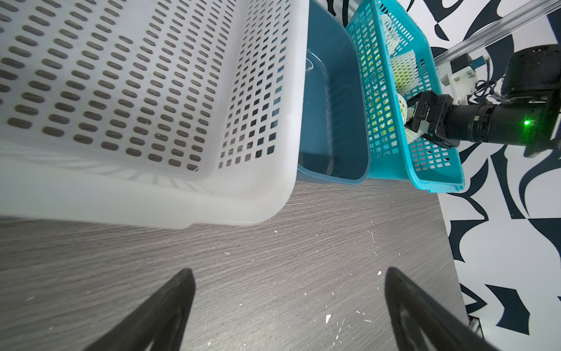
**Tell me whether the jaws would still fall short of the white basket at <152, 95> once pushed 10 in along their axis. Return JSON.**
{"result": false}

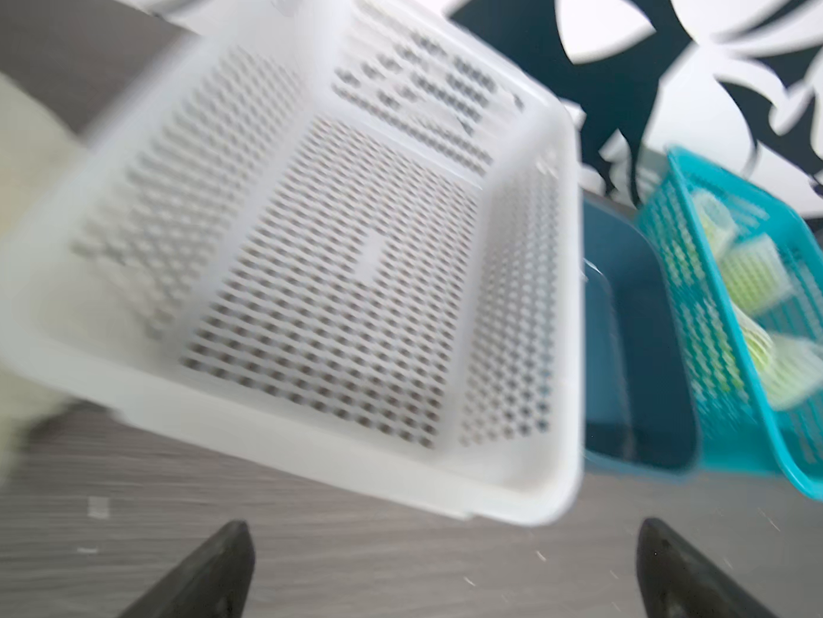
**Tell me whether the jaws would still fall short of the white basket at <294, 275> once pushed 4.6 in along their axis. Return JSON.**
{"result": true}

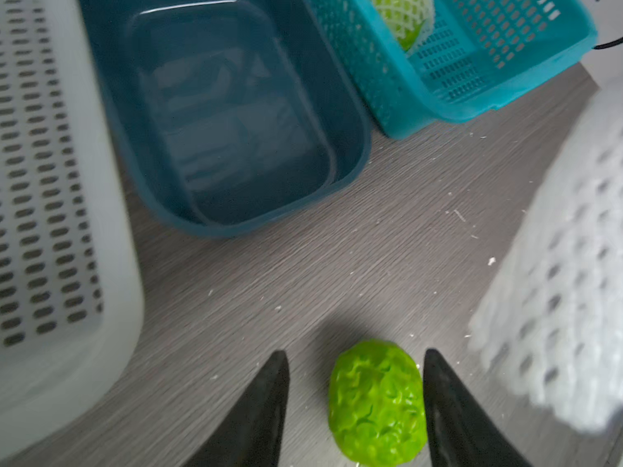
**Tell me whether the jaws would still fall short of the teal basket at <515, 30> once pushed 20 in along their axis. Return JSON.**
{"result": false}

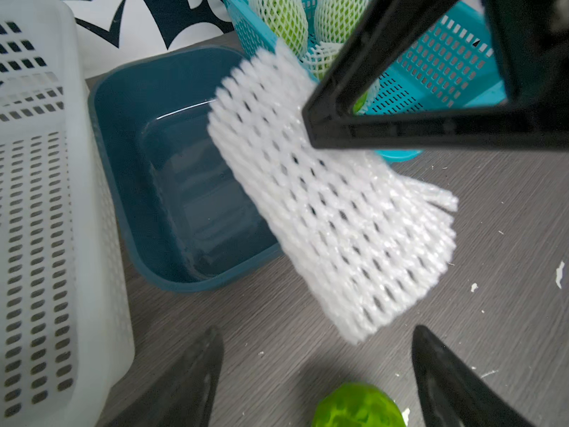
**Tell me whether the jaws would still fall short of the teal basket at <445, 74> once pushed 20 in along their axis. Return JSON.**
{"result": false}

